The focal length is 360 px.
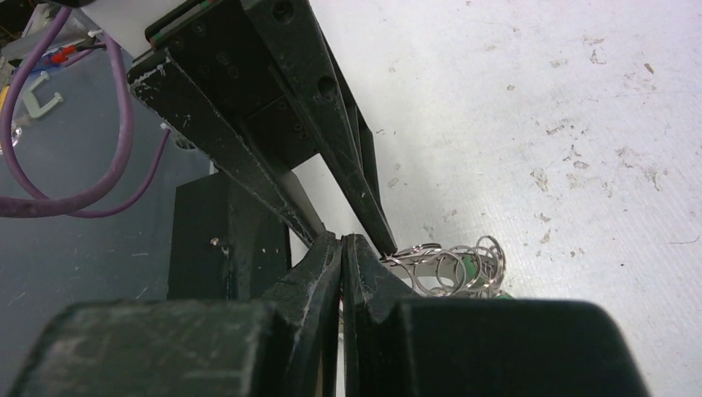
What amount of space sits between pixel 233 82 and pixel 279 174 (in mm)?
45

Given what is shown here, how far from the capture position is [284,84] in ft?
0.489

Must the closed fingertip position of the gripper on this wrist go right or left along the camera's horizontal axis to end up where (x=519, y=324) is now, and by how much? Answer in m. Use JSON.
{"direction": "right", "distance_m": 0.019}

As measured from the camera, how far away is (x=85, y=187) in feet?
1.578

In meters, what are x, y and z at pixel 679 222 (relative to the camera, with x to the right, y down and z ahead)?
(0.231, 0.017, 0.248)

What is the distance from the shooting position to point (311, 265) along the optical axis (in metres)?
0.103

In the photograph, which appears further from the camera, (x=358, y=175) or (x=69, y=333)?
(x=358, y=175)

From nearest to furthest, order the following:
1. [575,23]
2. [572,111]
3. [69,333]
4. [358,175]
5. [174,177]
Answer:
[69,333], [358,175], [572,111], [575,23], [174,177]

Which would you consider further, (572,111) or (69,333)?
(572,111)

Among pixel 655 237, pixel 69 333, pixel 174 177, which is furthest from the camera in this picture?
pixel 174 177

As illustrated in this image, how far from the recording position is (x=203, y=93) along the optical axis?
14.0 centimetres

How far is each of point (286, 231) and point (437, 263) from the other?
201 millimetres

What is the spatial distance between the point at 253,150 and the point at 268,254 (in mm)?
206

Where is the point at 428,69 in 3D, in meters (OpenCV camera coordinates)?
(0.086, -0.137, 0.383)

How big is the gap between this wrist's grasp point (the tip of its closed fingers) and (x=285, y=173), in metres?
0.048

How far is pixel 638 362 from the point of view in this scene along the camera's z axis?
0.222 metres

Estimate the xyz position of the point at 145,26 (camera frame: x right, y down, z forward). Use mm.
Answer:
(-79, -67, 138)

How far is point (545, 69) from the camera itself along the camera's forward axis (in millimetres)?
337

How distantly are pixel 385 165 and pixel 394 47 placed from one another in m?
0.159

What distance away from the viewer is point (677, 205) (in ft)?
0.828

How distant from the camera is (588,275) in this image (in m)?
0.251

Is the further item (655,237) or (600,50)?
(600,50)

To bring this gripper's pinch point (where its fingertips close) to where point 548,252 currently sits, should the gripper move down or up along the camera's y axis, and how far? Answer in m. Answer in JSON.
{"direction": "down", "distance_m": 0.023}

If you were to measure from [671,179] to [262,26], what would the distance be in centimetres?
30.3

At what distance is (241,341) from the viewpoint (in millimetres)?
36

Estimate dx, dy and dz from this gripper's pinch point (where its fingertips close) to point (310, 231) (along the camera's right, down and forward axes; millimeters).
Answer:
(-14, -3, 14)

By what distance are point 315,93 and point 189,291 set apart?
0.930ft
